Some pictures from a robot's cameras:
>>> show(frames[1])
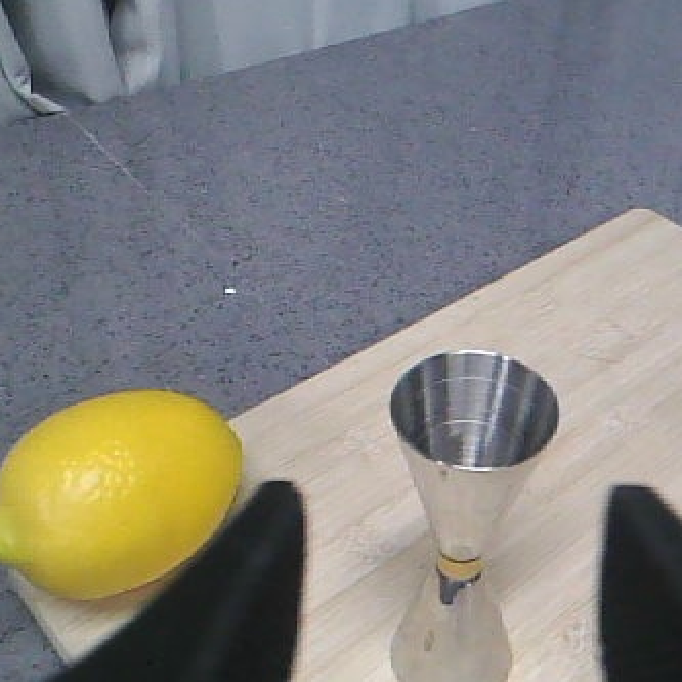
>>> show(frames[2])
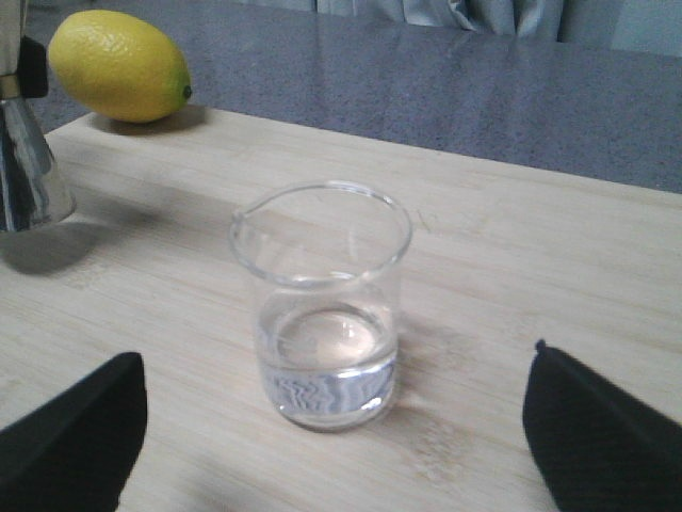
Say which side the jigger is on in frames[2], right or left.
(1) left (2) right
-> (1)
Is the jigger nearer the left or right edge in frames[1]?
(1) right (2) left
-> (1)
